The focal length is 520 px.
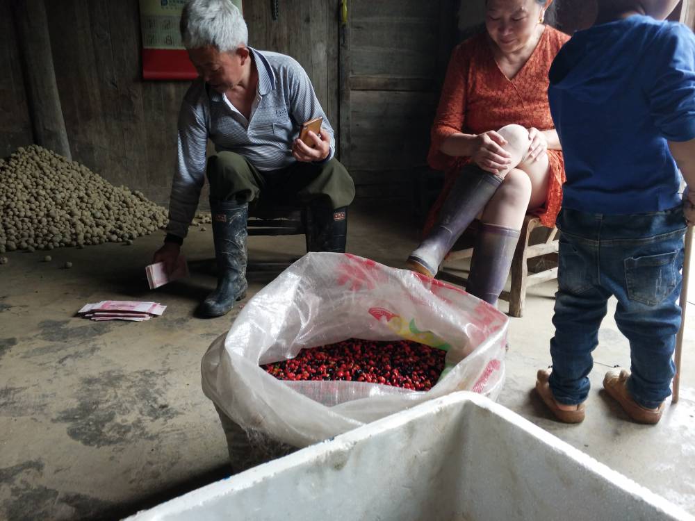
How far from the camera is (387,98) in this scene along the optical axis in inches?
162

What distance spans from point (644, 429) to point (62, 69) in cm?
391

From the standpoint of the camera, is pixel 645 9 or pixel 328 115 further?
pixel 328 115

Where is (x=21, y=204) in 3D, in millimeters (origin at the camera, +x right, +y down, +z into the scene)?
(-1943, -334, 3080)

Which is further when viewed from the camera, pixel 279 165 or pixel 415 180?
pixel 415 180

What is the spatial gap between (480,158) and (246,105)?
101cm

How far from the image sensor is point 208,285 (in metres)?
2.36

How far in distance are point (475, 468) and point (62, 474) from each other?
0.93m

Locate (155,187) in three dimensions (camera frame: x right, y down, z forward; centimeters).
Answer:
(-144, -55, 388)

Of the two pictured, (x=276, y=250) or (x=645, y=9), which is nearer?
(x=645, y=9)

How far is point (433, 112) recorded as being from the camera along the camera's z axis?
13.8 feet

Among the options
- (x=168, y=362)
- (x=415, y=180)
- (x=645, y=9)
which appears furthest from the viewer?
(x=415, y=180)

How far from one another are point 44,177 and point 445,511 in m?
3.40

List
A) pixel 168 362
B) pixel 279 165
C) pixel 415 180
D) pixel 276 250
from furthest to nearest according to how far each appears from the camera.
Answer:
pixel 415 180 → pixel 276 250 → pixel 279 165 → pixel 168 362

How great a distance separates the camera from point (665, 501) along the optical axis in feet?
1.77

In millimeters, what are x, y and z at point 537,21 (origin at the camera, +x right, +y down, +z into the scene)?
(618, -776, 1679)

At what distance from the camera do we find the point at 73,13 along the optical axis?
346 cm

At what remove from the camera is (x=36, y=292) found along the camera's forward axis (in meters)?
2.26

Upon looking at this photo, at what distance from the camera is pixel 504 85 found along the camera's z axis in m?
1.79

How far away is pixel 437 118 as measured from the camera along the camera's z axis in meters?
1.88

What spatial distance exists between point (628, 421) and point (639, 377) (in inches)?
5.2

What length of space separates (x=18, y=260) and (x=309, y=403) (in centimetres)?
257

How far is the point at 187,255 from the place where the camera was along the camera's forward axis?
2840 mm
